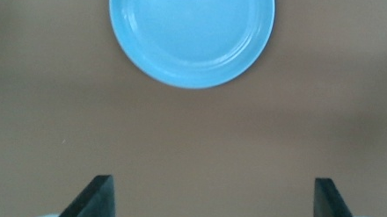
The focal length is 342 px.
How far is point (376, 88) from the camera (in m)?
0.46
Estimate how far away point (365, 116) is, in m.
0.47
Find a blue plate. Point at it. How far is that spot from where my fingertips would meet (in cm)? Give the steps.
Where the fingertips would meet: at (217, 185), depth ≈ 16.4 cm
Blue plate: at (192, 5), depth ≈ 42.9 cm
Forward = object depth − fingertip depth = 42.9 − 16.4 = 26.5 cm
Right of the fingertips ≈ -4.9 cm
Down from the fingertips ≈ -13.1 cm
Straight-line distance = √(forward² + right² + down²) = √(26.5² + (-4.9)² + (-13.1)²) = 30.0 cm
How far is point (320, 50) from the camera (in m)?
0.45
